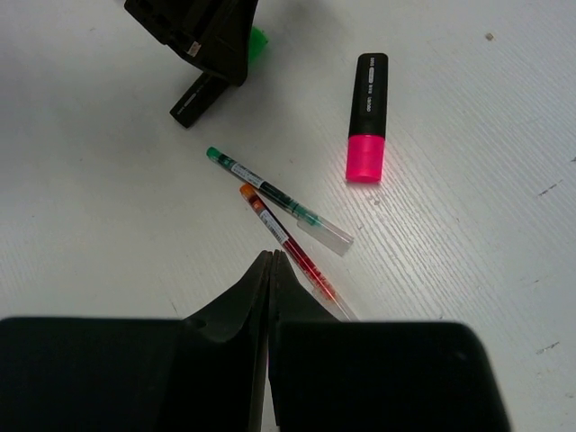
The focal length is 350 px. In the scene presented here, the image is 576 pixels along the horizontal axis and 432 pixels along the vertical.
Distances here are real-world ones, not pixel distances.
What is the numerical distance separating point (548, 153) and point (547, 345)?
130mm

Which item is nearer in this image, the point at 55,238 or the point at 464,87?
the point at 464,87

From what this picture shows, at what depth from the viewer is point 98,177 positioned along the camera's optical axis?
324mm

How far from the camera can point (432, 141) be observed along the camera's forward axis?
26.3 centimetres

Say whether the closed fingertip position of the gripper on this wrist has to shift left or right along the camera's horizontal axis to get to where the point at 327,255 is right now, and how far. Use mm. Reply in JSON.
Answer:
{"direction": "right", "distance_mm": 35}

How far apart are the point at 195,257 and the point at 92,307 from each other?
0.337 ft

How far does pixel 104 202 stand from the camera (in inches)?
12.47

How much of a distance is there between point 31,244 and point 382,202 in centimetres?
31.7

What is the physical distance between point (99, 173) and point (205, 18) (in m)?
0.182

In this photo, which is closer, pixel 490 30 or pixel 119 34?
pixel 490 30

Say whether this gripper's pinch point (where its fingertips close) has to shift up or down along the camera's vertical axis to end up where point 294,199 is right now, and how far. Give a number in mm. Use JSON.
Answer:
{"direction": "up", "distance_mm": 34}

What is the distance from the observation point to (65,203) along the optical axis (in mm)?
326

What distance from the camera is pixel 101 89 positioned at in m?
0.344

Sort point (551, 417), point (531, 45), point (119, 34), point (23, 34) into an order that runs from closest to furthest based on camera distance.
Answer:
point (551, 417)
point (531, 45)
point (119, 34)
point (23, 34)

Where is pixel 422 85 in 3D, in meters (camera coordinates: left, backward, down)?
(-0.105, -0.274, -0.106)

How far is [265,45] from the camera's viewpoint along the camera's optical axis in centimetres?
31.3

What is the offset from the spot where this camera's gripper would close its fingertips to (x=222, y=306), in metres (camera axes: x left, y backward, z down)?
(0.010, 0.061, 0.005)

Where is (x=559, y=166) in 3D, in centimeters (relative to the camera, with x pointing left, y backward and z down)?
(-18.8, -24.1, -3.8)

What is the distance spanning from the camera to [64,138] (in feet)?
1.123

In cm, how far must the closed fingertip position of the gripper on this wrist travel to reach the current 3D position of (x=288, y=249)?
11.9

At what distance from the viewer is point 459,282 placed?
240 millimetres

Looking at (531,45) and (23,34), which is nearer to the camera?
(531,45)

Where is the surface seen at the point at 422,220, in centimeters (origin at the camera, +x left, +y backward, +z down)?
(-9.7, -25.4, 0.0)

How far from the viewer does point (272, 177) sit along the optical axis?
0.286 meters

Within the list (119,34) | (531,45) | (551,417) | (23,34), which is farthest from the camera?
(23,34)

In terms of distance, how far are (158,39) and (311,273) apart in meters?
0.189

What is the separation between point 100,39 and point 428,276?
1.266 ft
